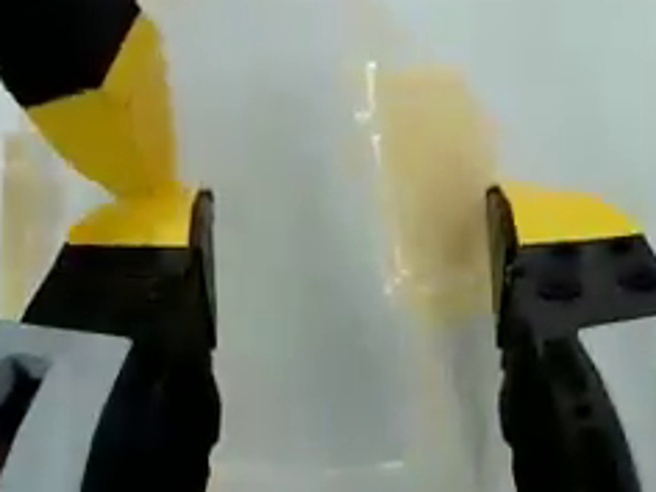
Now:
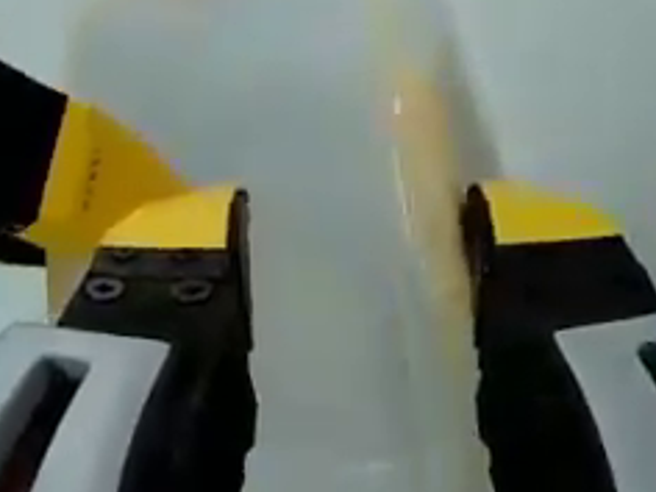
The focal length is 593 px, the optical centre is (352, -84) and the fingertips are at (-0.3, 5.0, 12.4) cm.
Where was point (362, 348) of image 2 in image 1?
[329, 349]
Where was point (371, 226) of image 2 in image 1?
[335, 230]
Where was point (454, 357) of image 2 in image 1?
[433, 359]
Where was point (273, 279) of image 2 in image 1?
[237, 279]
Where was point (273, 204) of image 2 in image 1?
[238, 206]
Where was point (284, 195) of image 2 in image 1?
[248, 198]
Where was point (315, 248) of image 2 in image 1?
[280, 250]
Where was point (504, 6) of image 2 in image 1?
[460, 28]
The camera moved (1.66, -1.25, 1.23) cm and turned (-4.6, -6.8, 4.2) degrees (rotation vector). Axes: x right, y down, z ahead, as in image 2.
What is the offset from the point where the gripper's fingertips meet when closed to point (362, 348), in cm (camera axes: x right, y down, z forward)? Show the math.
Match in image 1: (329, 349)
Lens distortion: too large to triangulate
Depth ≈ 15.7 cm
Right of the camera ≈ 0.3 cm
Down from the camera ≈ 14.2 cm
Offset = (right, down, depth) - fingertips = (0.3, 14.2, 15.7) - (-0.3, 5.0, 12.4) = (0.6, 9.2, 3.3) cm
Between the fingers? no
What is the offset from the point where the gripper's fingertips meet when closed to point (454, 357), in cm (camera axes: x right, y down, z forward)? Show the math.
Match in image 1: (433, 359)
Lens distortion: too large to triangulate
Depth ≈ 14.7 cm
Right of the camera ≈ 3.2 cm
Down from the camera ≈ 13.9 cm
Offset = (right, down, depth) - fingertips = (3.2, 13.9, 14.7) - (-0.3, 5.0, 12.4) = (3.5, 8.9, 2.3) cm
Between the fingers? no
